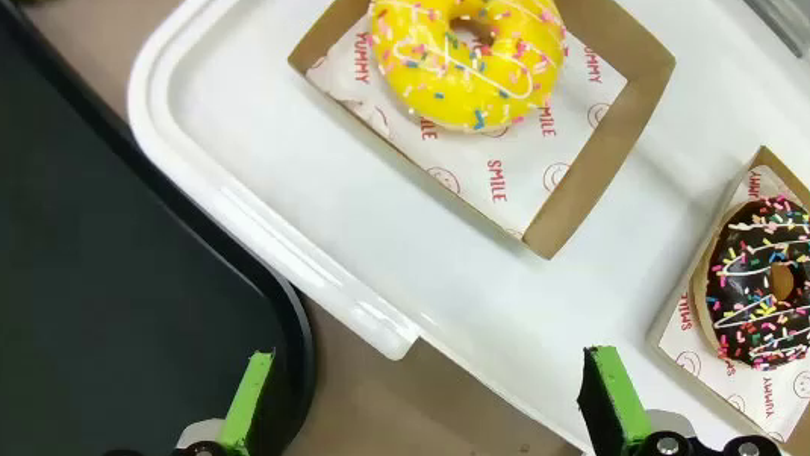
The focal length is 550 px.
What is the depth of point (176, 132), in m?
0.216
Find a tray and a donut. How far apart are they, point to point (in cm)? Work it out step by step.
Tray: pixel (400, 267), depth ≈ 24.3 cm
Donut: pixel (467, 87), depth ≈ 23.0 cm
Gap in the image plane ≈ 8.4 cm
Depth gap = 24.3 − 23.0 = 1.3 cm
Total distance = √(gap in the image plane² + depth gap²) = √(8.4² + 1.3²) = 8.5 cm
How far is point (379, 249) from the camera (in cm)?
24.2
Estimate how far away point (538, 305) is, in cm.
25.6
